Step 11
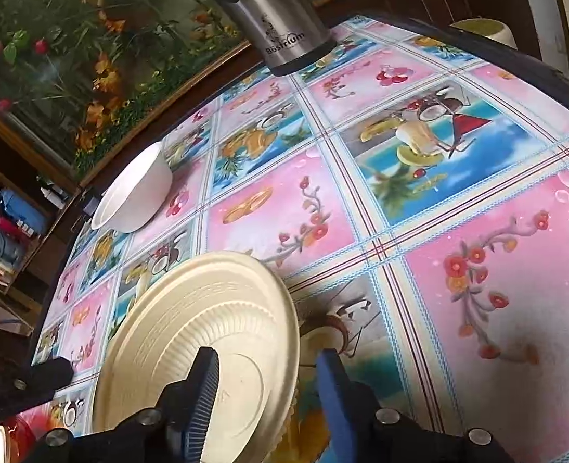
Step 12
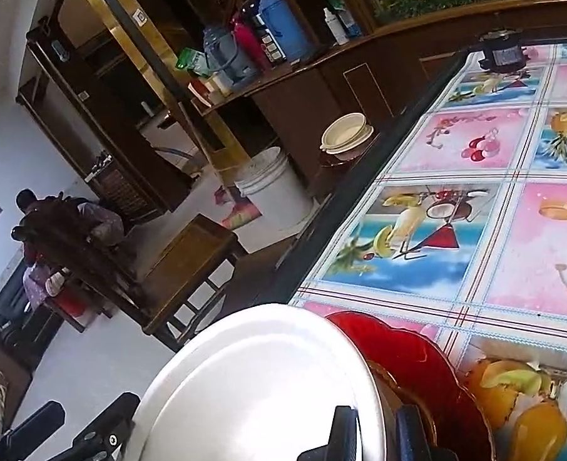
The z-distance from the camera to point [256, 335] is 17.2 cm.
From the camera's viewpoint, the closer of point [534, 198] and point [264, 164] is point [534, 198].
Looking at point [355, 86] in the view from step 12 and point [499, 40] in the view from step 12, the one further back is point [355, 86] in the view from step 12.
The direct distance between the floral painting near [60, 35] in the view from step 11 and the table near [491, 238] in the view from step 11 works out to 158.6 cm.
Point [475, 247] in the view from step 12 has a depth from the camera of 25.3 cm.
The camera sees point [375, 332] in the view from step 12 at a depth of 18.6 cm.
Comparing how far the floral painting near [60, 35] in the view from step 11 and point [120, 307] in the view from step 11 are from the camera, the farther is the floral painting near [60, 35] in the view from step 11.
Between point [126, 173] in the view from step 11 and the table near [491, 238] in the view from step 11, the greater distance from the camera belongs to point [126, 173] in the view from step 11.
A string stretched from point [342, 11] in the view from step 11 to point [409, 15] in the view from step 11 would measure 84.9 cm.
